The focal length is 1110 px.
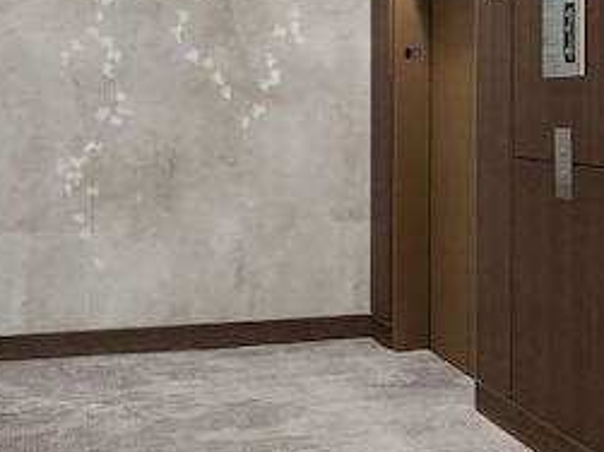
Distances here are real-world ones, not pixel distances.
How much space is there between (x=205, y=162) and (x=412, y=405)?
1.83m

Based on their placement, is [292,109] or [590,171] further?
[292,109]

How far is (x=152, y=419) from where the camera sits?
185 inches

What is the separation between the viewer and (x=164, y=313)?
592 centimetres

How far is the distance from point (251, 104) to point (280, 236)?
74 centimetres

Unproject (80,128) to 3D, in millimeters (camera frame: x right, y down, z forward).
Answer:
(-1126, -501, 5708)

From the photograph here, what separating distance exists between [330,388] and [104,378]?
3.56 ft

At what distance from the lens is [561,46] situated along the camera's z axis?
12.5 ft

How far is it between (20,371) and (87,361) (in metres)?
0.34

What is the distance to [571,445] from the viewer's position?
386cm

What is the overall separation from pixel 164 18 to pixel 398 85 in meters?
1.27

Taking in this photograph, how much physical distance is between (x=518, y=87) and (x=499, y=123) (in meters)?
0.24

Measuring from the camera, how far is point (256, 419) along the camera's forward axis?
467 centimetres

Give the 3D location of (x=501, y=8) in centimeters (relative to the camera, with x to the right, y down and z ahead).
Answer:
(80, -87, 434)

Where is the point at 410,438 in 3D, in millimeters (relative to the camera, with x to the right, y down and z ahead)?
(424, 823, 4375)

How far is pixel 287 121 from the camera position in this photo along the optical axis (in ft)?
19.7

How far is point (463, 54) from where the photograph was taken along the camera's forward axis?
5.36 m

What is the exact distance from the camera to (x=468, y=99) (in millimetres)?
5323

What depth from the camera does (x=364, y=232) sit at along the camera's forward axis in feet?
20.3

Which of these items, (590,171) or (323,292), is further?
(323,292)
